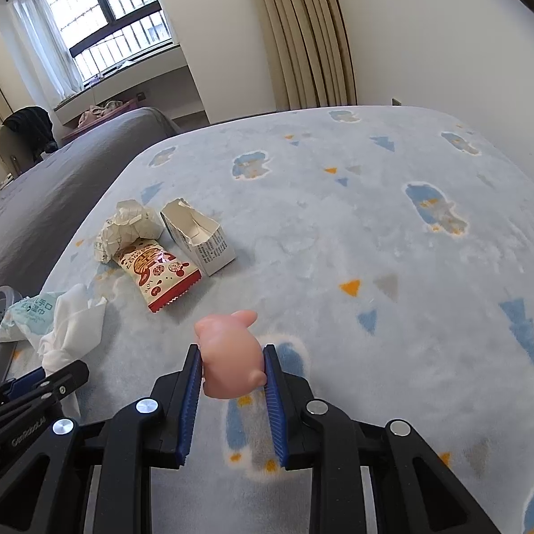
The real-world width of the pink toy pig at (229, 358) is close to 2.4 cm.
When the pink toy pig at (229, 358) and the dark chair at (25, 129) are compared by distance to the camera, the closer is the pink toy pig.
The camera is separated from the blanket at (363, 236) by 21.1 cm.
